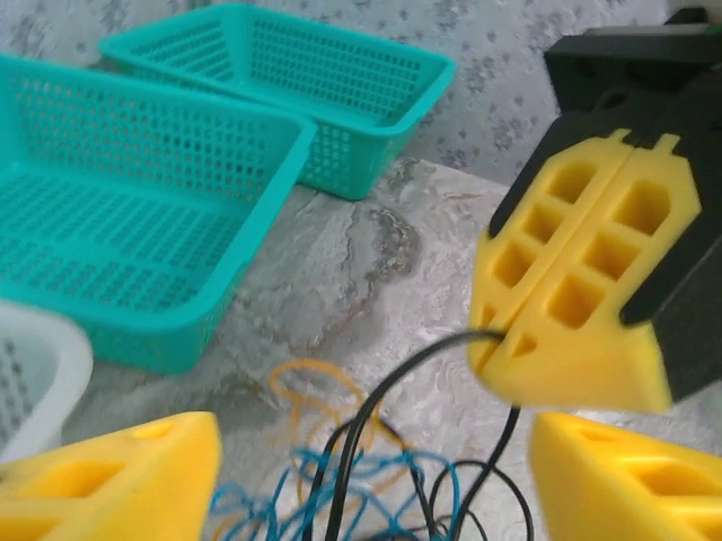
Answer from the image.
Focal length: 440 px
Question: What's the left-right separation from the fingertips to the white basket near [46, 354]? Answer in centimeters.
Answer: 15.4 left

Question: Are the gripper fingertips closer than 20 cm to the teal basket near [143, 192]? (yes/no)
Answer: no

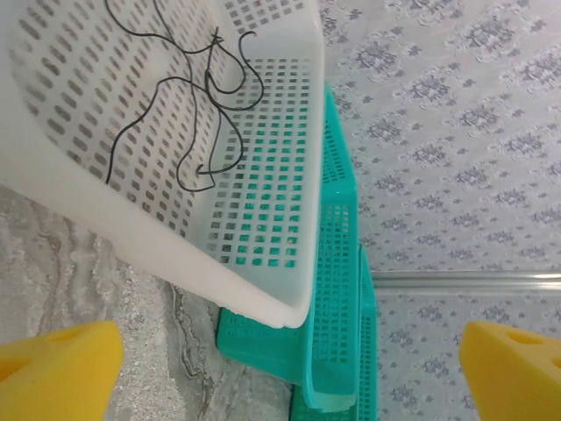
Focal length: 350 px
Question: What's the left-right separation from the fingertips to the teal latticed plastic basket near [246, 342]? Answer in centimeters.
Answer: 3.8 left

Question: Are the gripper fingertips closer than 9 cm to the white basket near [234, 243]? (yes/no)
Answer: no

